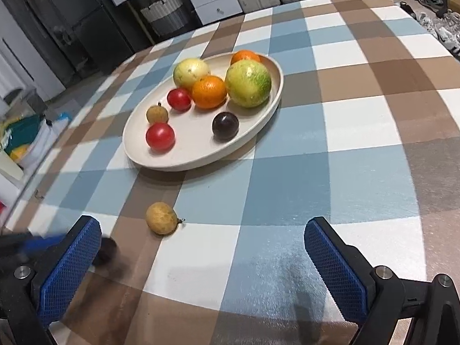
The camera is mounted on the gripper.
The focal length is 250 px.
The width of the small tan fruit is 2.9 centimetres.
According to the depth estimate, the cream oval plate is 29.8 centimetres from the camera.
